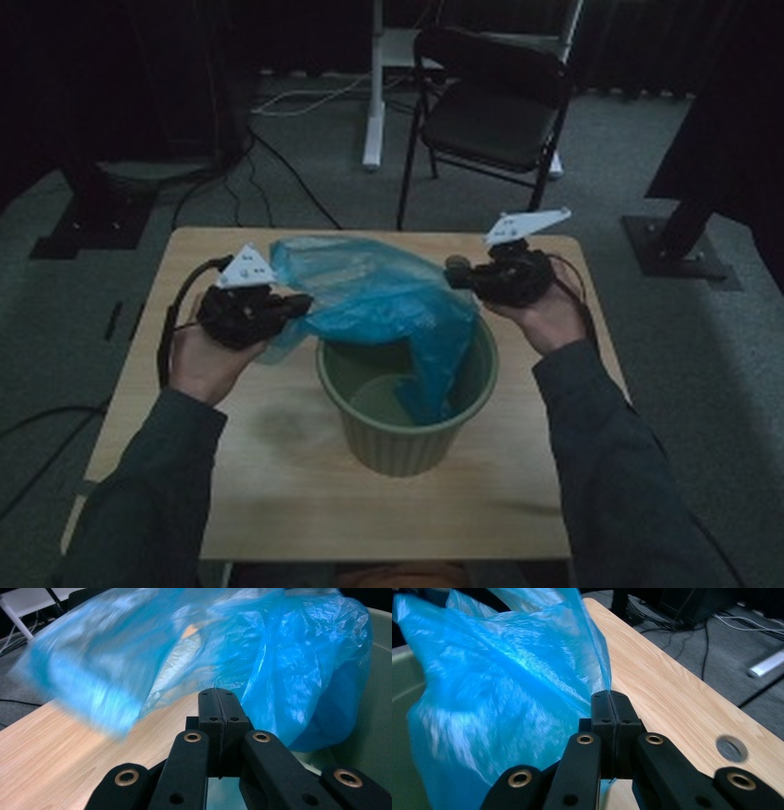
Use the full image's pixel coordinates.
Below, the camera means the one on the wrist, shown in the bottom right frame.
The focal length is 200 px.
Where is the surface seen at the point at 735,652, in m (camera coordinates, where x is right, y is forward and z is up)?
(1.038, 1.400, 0.320)

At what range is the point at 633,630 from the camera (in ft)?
1.742

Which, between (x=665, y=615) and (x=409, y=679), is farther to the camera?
(x=665, y=615)

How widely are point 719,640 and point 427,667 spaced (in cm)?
176.9

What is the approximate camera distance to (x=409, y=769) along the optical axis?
0.197m

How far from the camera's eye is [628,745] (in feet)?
0.260

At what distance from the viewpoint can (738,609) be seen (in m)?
1.722

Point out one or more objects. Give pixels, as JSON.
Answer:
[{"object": "bag", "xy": [498, 681]}]

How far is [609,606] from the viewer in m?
1.565

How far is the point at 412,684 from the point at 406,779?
93 mm

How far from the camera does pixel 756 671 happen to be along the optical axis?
1245mm

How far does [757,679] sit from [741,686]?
14.1 centimetres

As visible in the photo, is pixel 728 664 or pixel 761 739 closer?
pixel 761 739

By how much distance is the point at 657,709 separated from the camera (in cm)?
37.9

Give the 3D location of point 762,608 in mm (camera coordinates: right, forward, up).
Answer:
(1434, 1642, 739)

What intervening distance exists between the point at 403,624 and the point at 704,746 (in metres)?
0.410

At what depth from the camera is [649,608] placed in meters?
1.626

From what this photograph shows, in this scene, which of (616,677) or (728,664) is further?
(728,664)
